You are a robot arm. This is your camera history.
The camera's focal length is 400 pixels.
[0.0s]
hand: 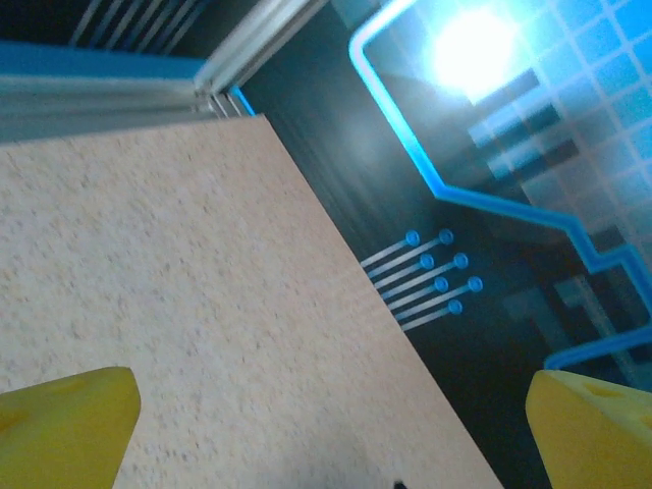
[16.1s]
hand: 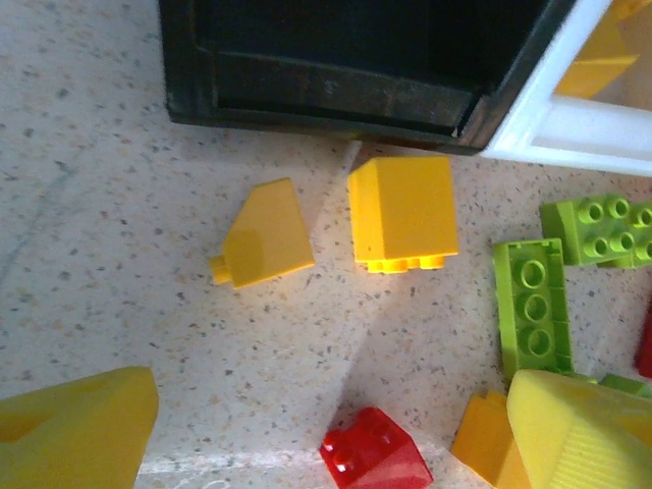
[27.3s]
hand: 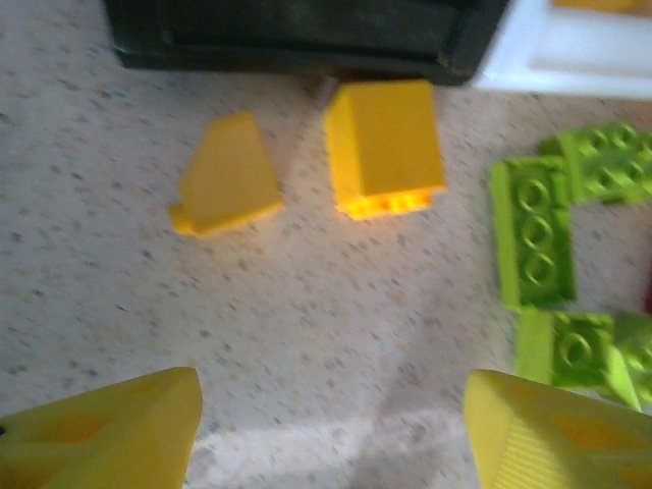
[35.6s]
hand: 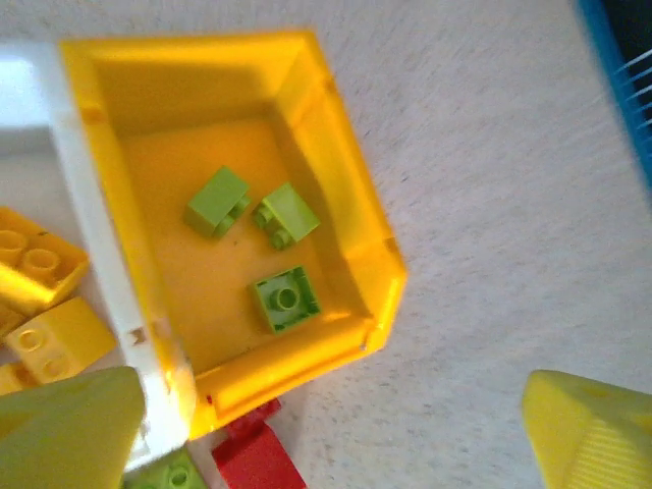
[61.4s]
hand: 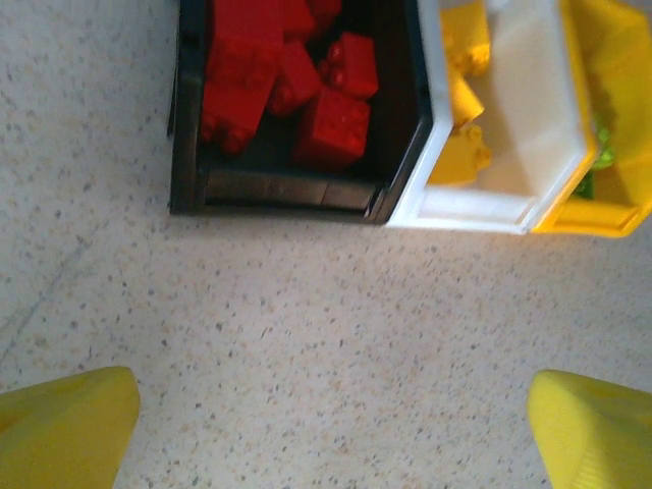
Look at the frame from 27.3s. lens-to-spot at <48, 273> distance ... 13 cm
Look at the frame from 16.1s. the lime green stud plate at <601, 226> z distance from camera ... 19 cm
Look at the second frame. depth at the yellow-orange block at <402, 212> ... 15 cm
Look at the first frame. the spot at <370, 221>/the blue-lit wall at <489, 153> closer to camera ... the blue-lit wall at <489, 153>
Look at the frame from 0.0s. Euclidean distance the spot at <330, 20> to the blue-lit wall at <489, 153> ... 25 cm
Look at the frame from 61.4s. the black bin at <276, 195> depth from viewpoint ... 20 cm
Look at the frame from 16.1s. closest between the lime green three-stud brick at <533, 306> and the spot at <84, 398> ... the spot at <84, 398>
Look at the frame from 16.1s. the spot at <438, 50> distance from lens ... 17 cm
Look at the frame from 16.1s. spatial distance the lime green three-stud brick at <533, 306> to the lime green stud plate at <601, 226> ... 5 cm
